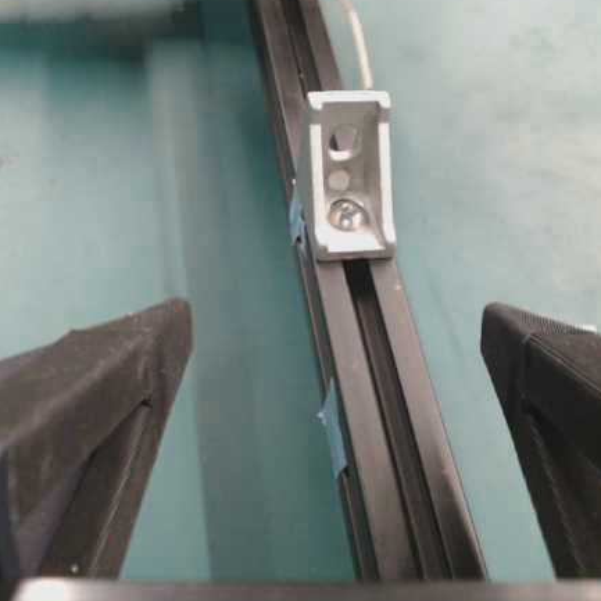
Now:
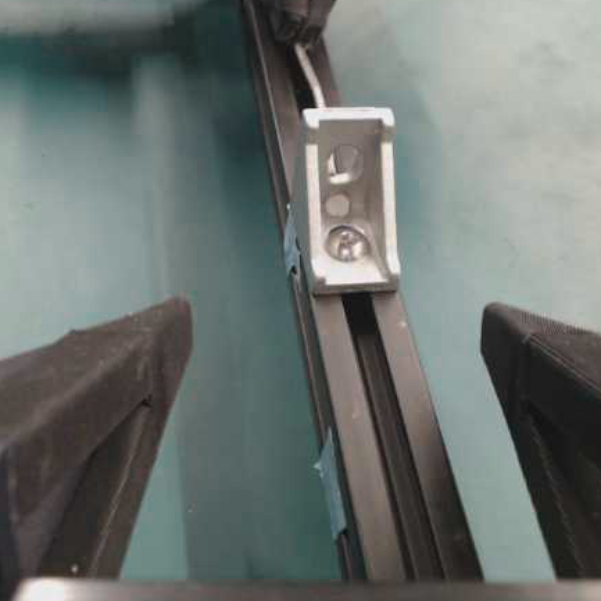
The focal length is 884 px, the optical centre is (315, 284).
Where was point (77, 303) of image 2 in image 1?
[98, 271]
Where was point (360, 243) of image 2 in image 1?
[359, 214]
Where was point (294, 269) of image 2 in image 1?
[300, 239]
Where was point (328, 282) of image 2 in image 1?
[330, 249]
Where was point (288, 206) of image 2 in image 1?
[293, 180]
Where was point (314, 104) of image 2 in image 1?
[317, 88]
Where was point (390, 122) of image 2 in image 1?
[387, 105]
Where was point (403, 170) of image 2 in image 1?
[400, 148]
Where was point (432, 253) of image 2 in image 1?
[426, 226]
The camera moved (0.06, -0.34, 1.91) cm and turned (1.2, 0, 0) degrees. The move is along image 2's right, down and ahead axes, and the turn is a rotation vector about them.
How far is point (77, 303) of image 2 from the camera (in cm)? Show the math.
Same point in image 1: (98, 271)
Lens distortion: small
Corrected for the turn = (98, 271) rotated by (-1.2, 0, 0) degrees = (98, 290)
Shift in x = 98 - 77 = 21 px
Pixels from centre = 98 - 315 = -217 px
Depth = (focal length * move right - pixels from centre * move ahead) / shift = (884 * 0.06 - (-217) * 1.91) / 21 = (53.04 - (-414.47)) / 21 = 467.51 / 21 = 22.3 cm
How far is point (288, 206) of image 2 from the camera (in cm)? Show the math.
Same point in image 1: (293, 180)
Lens distortion: small
Corrected for the turn = (293, 180) rotated by (-1.2, 0, 0) degrees = (293, 199)
Shift in y = 199 - 206 = -7 px, too small to triangulate
Estimated depth: about 20.9 cm
